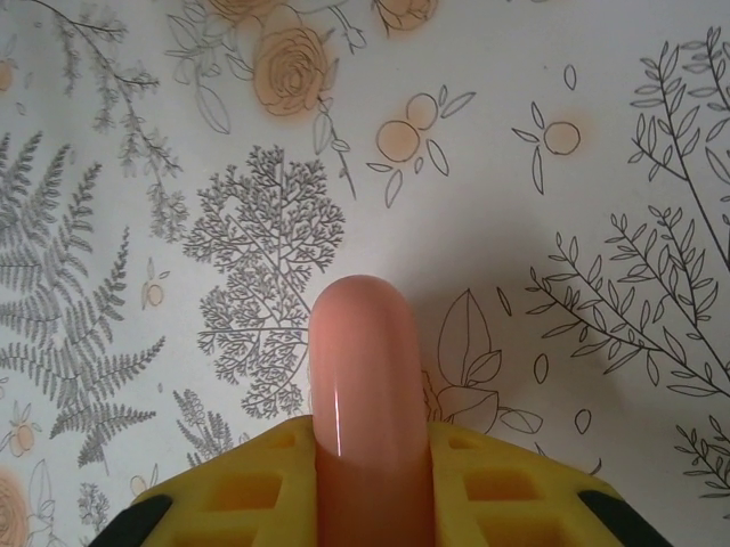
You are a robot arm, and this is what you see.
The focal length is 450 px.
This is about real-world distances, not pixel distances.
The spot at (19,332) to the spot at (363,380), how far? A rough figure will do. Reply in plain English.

That's roughly 7 in.

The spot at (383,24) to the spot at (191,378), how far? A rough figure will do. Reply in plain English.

That's roughly 5 in.

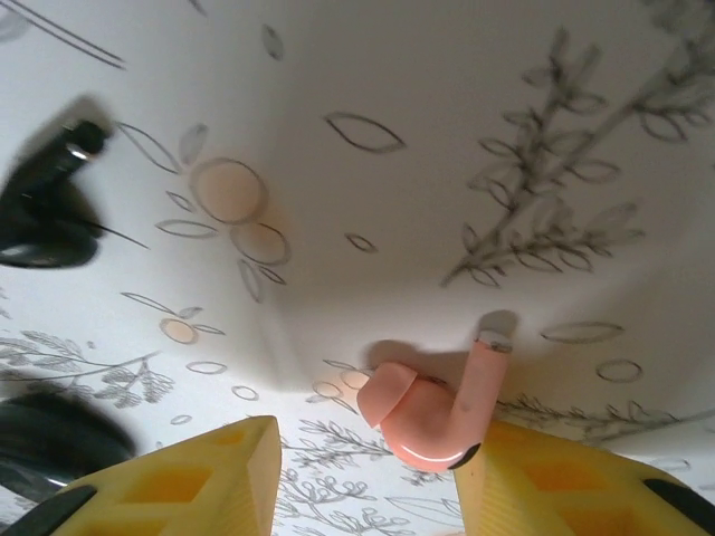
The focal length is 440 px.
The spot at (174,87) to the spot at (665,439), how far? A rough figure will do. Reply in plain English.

That's roughly 4 in.

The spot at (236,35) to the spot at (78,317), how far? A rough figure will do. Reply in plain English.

That's roughly 3 in.

